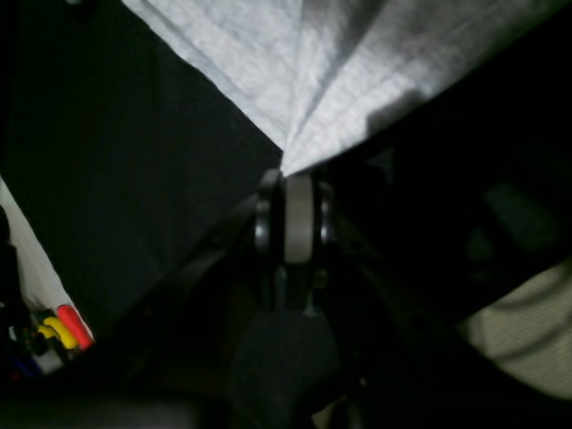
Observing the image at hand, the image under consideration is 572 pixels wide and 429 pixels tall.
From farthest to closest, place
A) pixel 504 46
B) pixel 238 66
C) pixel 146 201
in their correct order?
pixel 146 201 > pixel 238 66 > pixel 504 46

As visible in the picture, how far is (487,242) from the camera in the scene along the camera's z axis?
14.4 cm

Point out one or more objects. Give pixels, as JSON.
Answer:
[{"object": "cloth", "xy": [310, 71]}]

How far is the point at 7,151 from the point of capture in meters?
0.538

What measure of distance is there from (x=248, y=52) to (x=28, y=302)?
619 millimetres

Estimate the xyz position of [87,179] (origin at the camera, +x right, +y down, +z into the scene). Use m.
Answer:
(-0.234, -0.041, 0.387)

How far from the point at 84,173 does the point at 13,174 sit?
25.9cm

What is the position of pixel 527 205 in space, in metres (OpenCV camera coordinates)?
(0.101, -0.004, 0.133)

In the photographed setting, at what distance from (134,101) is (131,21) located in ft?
0.216

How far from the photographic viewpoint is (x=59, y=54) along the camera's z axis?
0.380 meters

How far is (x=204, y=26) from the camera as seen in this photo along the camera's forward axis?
0.228m

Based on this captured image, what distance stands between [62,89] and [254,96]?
0.310 meters

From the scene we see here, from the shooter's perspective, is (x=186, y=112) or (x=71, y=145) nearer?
(x=186, y=112)

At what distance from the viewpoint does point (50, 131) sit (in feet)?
1.405

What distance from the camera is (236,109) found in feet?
0.739

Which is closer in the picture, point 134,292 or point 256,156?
point 256,156

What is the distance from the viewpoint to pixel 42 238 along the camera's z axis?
0.509 meters

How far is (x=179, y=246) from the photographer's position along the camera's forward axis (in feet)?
0.979
